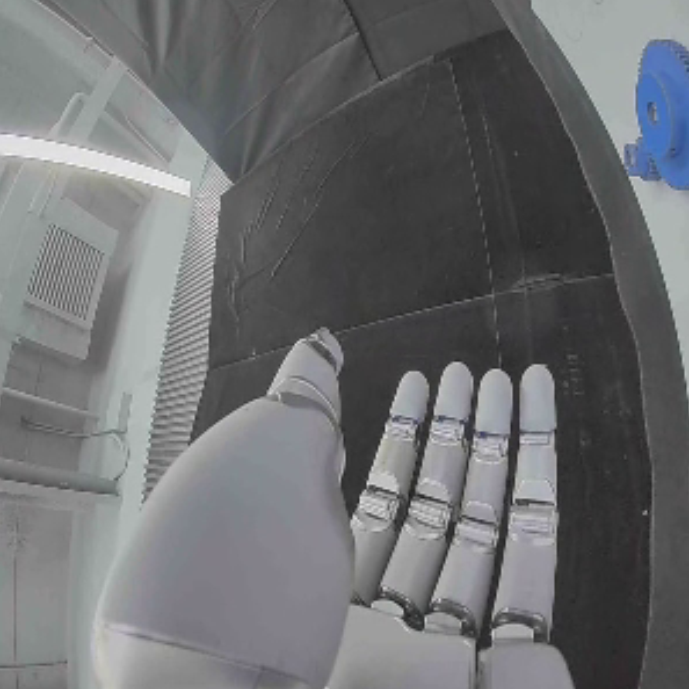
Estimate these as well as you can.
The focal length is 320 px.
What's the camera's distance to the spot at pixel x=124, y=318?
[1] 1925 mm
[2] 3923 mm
[1]
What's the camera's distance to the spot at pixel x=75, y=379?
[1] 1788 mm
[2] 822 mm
[1]
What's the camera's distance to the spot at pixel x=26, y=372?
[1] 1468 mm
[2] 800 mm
[1]
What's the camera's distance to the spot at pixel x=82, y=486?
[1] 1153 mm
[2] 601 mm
[1]
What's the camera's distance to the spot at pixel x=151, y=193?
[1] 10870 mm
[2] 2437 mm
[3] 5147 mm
[2]
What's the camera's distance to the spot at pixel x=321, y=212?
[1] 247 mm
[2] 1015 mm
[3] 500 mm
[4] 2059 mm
[2]
